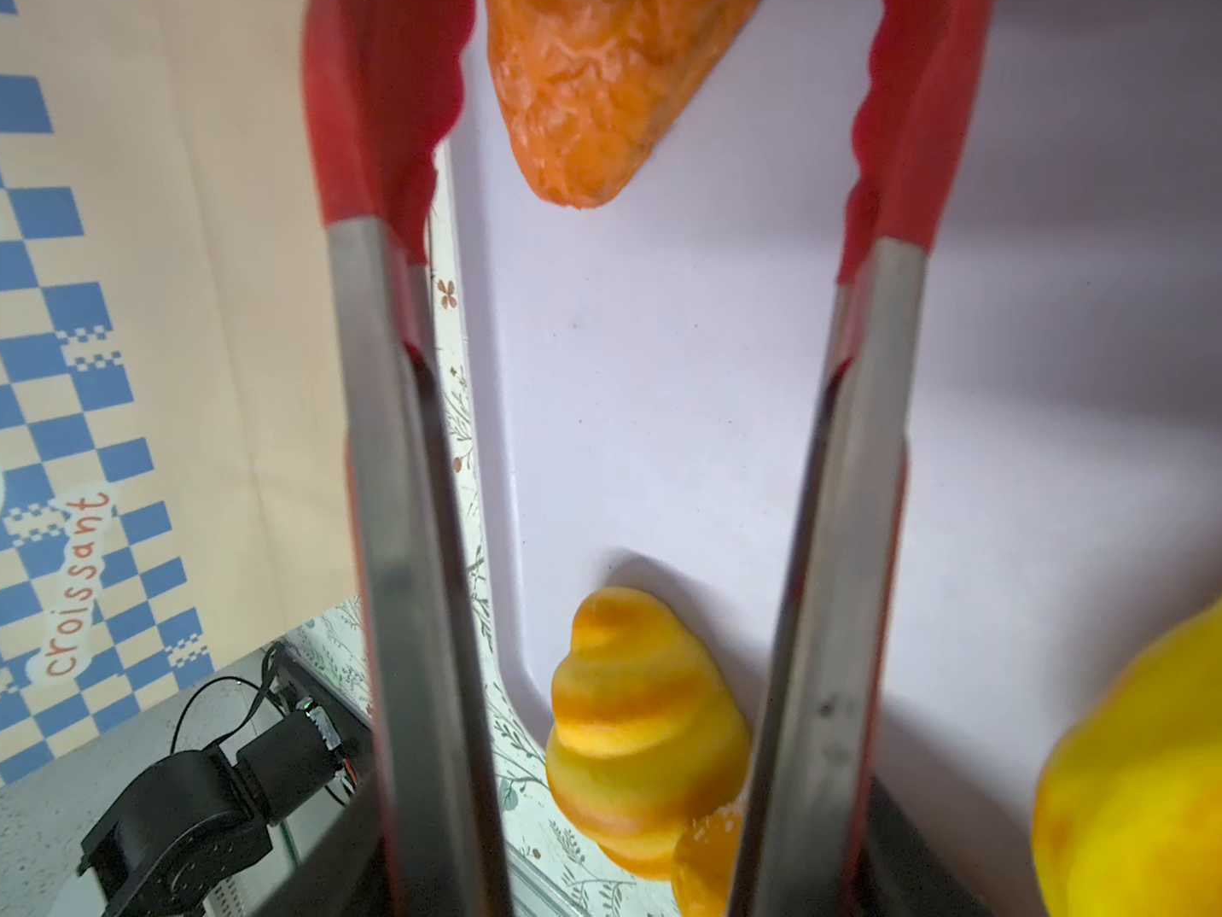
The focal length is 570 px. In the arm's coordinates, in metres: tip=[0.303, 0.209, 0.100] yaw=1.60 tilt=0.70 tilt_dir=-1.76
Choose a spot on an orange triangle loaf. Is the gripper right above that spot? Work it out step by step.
Orange triangle loaf: pixel (610, 43)
Going straight down, the gripper lands at: (810, 509)
Offset right in the image ≈ -0.037 m
Offset up in the image ≈ 0.103 m
Image right, in the arm's axes = (cos(yaw), sin(yaw)) = (cos(1.60), sin(1.60)) = (-0.029, 1.000)
Image up, in the arm's axes = (-sin(yaw), cos(yaw)) = (-1.000, -0.029)
Move = offset right × image right + offset up × image up = -0.037 × (-0.029, 1.000) + 0.103 × (-1.000, -0.029) = (-0.102, -0.040) m
New position = tip + move = (0.303, 0.209) + (-0.102, -0.040) = (0.201, 0.169) m
Distance to move = √((-0.102)² + (-0.040)²) = 0.110 m
Lined up (within 0.02 m)? 0.110 ≥ 0.02, so no
